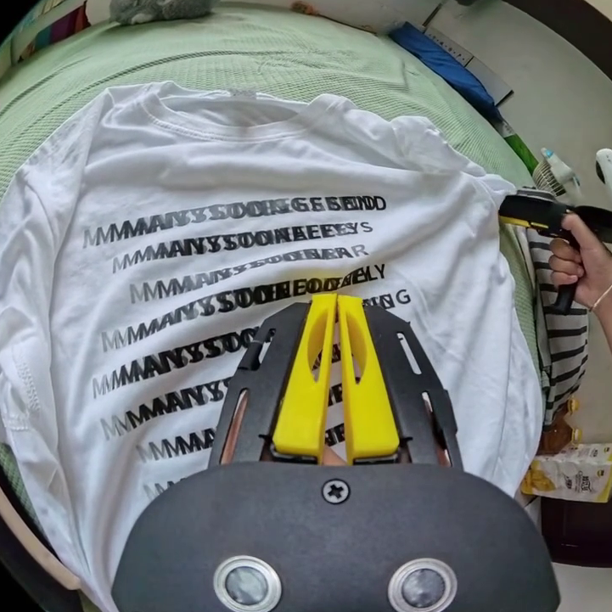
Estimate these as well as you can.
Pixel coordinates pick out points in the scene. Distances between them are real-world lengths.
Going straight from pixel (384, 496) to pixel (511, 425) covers thirty-one centimetres.
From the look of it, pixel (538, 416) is twenty-two centimetres from the camera.
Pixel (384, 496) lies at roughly four centimetres from the camera.
